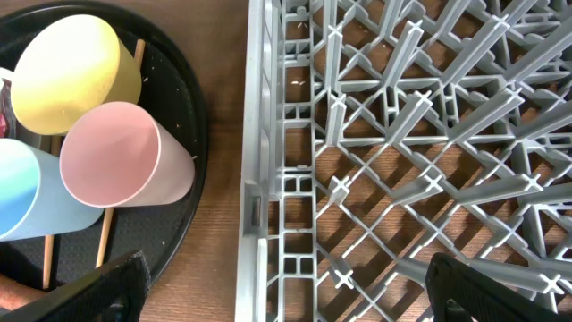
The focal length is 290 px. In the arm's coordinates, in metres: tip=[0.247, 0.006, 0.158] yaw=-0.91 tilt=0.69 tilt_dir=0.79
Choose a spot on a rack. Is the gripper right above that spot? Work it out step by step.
Rack: at (403, 134)
Spot straight below the gripper: (304, 248)
Gap right in the picture: about 0.081 m
Gap up in the picture: about 0.088 m
Picture right, in the arm's axes = (cos(yaw), sin(yaw)) = (cos(-0.91), sin(-0.91)) = (0.614, -0.790)
Picture up, in the arm's axes = (-sin(yaw), cos(yaw)) = (0.790, 0.614)
Move = gap right * picture right + gap up * picture up = 0.081 * (0.614, -0.790) + 0.088 * (0.790, 0.614) = (0.119, -0.010) m
New position = tip + move = (0.247, 0.006) + (0.119, -0.010) = (0.366, -0.004) m
Distance to move = sqrt(0.119^2 + (-0.010)^2) = 0.119 m
Lined up (within 0.02 m)? 0.119 >= 0.02, so no
